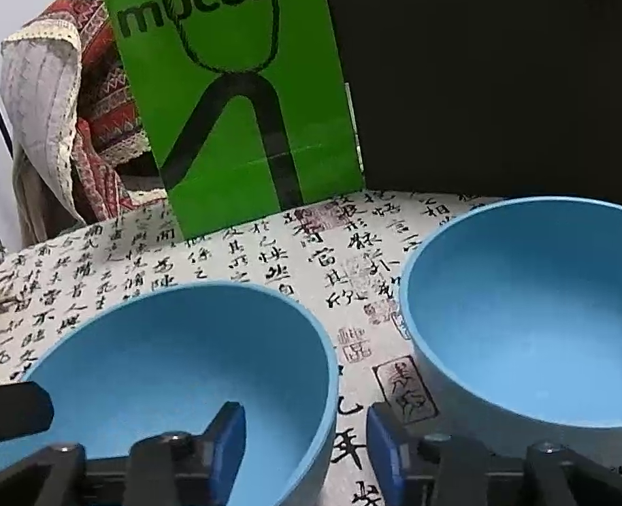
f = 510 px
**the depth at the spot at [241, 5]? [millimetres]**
365

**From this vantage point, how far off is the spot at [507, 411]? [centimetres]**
14.4

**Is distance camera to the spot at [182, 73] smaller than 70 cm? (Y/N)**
Y

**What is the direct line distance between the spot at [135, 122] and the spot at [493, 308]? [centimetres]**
84.4

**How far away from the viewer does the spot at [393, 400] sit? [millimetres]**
250

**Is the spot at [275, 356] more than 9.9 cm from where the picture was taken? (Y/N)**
Y

